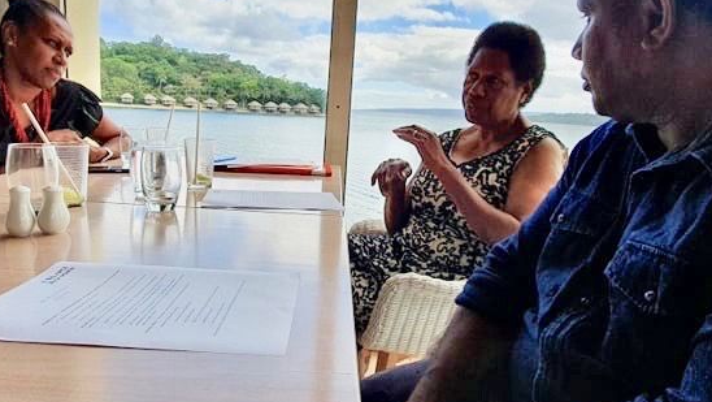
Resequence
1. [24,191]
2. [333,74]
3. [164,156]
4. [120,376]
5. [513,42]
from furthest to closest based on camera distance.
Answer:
1. [333,74]
2. [513,42]
3. [164,156]
4. [24,191]
5. [120,376]

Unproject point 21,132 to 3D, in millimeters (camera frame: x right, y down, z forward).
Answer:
(-1138, -234, 2011)

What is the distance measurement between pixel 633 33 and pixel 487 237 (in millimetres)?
923

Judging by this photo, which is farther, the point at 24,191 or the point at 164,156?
the point at 164,156

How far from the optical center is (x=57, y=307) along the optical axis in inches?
26.3

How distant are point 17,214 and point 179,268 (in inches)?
14.2

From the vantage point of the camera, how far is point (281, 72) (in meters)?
2.76

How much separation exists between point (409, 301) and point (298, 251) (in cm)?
59

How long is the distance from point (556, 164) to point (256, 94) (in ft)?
4.96

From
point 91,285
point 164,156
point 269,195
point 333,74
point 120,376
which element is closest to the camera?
point 120,376

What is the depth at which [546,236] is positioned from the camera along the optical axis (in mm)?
1048

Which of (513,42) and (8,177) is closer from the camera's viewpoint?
(8,177)

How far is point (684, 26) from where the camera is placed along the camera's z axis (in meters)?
0.75

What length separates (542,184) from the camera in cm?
172

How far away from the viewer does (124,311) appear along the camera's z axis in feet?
2.20

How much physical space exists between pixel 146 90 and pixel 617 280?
2.55m

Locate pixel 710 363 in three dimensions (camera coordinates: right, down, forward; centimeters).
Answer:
(35, 16, 61)

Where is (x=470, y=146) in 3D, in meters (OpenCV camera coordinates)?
(0.38, -0.18, 1.98)

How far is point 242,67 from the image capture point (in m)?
2.77

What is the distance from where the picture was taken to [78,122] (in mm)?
2405

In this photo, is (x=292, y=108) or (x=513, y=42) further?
(x=292, y=108)

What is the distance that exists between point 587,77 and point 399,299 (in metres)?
0.79

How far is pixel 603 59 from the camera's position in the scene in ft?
2.84
